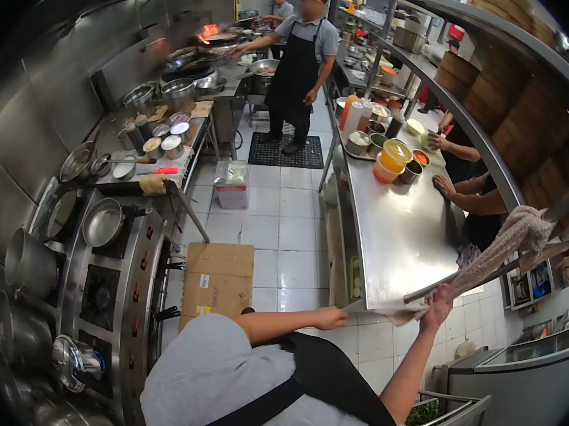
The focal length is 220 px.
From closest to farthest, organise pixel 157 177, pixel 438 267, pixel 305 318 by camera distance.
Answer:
pixel 305 318 → pixel 438 267 → pixel 157 177

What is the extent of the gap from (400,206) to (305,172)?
1236 mm

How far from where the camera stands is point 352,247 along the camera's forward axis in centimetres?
105.6

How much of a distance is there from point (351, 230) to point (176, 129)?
3.455ft

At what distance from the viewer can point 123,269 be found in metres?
0.74

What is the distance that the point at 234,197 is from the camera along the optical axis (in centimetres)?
152.3

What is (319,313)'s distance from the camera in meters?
0.60

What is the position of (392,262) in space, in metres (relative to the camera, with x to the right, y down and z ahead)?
(0.399, 0.178, 0.720)

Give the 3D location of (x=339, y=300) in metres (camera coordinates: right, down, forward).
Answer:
(0.286, 0.451, 1.043)

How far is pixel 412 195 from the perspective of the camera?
0.89 m

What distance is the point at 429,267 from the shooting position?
27.66 inches

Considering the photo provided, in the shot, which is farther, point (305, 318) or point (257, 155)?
point (257, 155)

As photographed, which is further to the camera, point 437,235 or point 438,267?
point 437,235

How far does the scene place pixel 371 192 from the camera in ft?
2.93

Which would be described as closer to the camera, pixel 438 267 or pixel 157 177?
pixel 438 267

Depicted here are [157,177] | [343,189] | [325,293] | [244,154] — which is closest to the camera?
[157,177]

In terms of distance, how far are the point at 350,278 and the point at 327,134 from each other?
1746 millimetres

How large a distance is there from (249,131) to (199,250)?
1.26 m

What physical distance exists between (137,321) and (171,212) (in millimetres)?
854

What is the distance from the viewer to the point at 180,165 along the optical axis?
0.97 metres

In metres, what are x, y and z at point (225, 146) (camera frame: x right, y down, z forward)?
(-0.511, -0.579, 1.779)

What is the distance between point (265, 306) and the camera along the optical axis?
1354mm

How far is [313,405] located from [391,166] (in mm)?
932
